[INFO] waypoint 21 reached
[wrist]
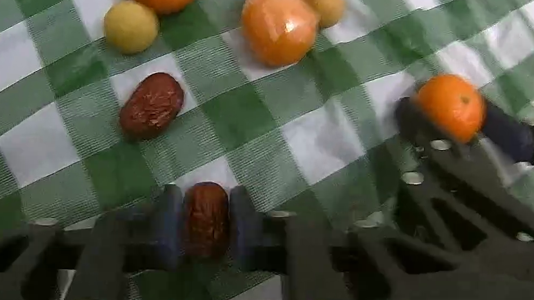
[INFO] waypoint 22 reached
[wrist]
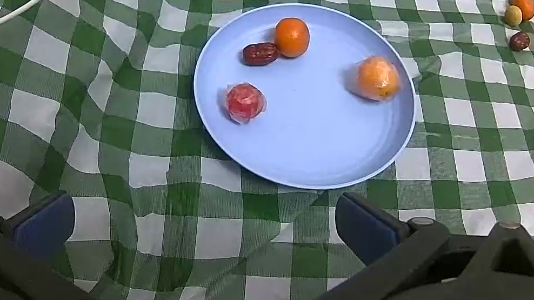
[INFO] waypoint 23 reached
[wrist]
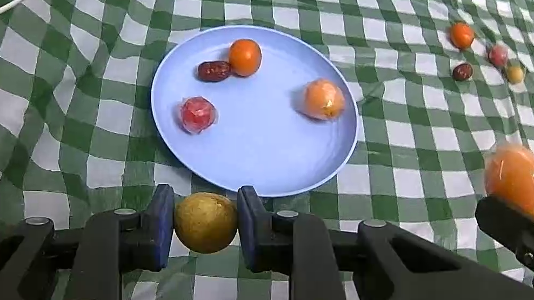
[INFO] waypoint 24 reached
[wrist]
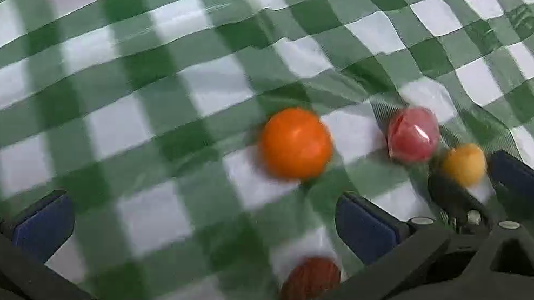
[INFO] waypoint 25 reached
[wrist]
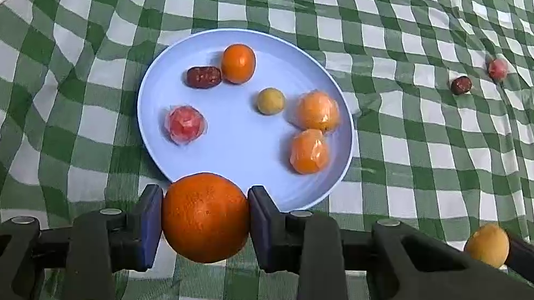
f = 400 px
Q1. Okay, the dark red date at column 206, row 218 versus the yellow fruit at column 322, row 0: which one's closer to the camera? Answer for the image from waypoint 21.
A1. The dark red date.

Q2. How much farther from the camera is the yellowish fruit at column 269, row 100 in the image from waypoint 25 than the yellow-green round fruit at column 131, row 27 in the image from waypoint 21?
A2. 18.5 centimeters.

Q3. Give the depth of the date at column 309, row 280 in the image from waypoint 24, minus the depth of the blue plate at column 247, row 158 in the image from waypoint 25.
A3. -18.1 centimeters.

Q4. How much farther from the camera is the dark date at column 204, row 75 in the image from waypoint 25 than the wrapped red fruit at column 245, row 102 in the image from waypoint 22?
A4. 5.0 centimeters.

